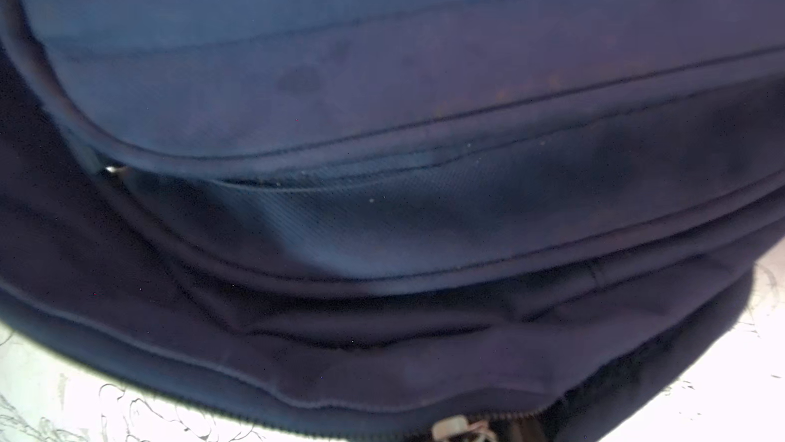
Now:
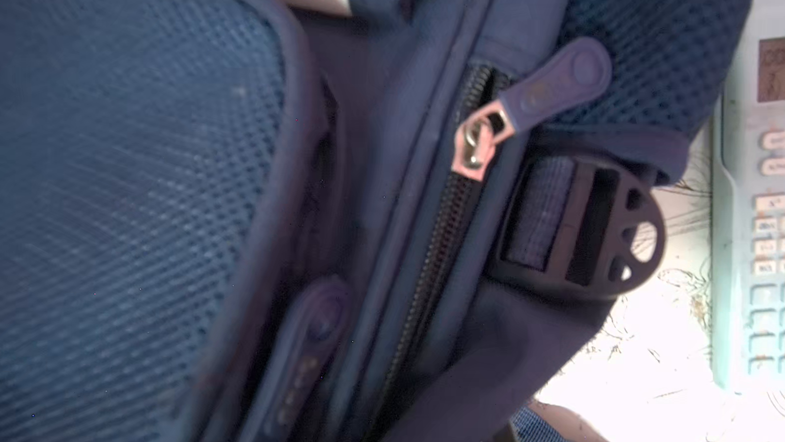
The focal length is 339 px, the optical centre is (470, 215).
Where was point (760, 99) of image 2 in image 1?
out of view
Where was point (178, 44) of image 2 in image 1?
out of view
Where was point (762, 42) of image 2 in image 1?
out of view
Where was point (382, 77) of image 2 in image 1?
out of view
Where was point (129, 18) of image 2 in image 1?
out of view
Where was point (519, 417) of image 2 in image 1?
hidden
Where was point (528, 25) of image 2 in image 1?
out of view
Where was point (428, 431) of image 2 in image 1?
moved
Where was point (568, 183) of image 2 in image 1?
out of view
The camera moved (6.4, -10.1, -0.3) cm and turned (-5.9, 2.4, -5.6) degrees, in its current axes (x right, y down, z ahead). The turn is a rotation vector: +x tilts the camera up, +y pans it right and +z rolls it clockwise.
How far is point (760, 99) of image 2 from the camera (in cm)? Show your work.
In image 1: out of view, so can't triangulate
Estimated depth ≈ 13.6 cm
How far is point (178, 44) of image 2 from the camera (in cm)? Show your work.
In image 1: out of view, so can't triangulate
Estimated depth ≈ 6.6 cm
